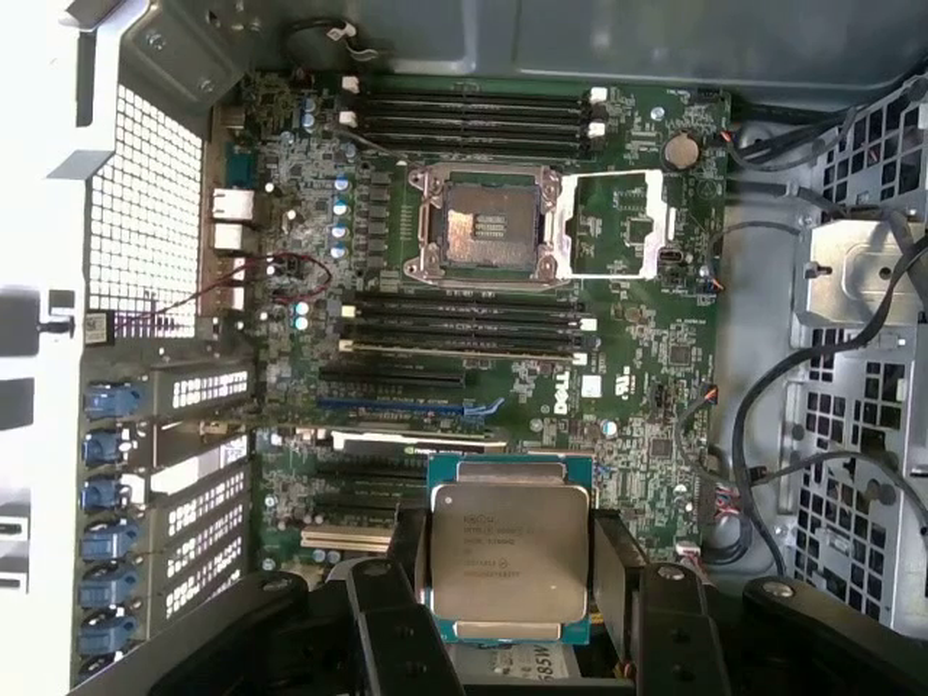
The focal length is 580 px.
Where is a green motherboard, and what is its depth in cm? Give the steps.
Location: (511, 297)
Edge pixels: (256, 325), (714, 330)
Size in pixels = √((714 - 256)² + (330 - 325)²) = 458 px
Actual size ≈ 28.7 cm
Depth = focal length · actual size / size in pixels = 580 · 28.7 / 458 = 36.3 cm
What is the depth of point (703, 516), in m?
0.36
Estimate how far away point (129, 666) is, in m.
0.08
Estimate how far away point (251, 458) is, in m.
0.36
